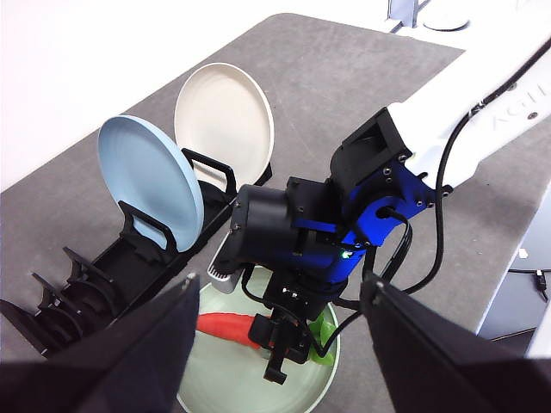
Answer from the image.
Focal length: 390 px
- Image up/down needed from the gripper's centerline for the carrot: down
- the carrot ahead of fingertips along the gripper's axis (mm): 236
